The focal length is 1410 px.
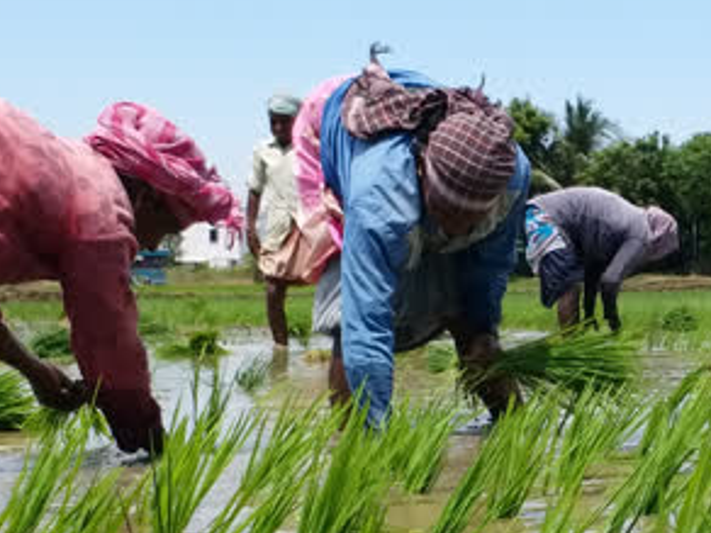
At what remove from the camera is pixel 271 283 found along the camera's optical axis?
8.43 meters

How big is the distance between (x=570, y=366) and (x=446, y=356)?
317cm

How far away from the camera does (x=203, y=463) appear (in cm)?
261

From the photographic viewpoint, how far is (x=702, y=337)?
24.7 ft

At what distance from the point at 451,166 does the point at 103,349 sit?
87 cm

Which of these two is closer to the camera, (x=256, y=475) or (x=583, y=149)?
(x=256, y=475)

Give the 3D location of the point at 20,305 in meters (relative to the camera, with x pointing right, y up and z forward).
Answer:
(-3.38, -0.42, 15.15)

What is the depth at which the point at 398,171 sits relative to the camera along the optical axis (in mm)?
3307

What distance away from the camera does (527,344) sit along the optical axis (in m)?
4.01

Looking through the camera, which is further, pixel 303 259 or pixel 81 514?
pixel 303 259

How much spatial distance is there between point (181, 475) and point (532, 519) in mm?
757

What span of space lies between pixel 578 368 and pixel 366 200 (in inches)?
37.7

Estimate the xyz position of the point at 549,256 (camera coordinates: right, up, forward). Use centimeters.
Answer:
(101, 5, 733)

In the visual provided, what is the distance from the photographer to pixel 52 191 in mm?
3102

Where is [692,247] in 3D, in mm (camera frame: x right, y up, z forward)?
(10535, 657, 43525)

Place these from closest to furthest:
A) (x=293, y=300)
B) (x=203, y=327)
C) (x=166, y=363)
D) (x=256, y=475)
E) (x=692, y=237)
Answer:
1. (x=256, y=475)
2. (x=166, y=363)
3. (x=203, y=327)
4. (x=293, y=300)
5. (x=692, y=237)

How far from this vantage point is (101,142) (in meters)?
3.48

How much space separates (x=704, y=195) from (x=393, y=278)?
42352 millimetres

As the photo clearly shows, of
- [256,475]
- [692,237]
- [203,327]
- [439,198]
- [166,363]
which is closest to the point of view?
[256,475]

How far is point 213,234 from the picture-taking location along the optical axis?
3.95 meters

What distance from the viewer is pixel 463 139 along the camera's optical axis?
10.6ft

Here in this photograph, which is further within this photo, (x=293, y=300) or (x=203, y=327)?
(x=293, y=300)

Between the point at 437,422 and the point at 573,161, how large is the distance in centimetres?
4454
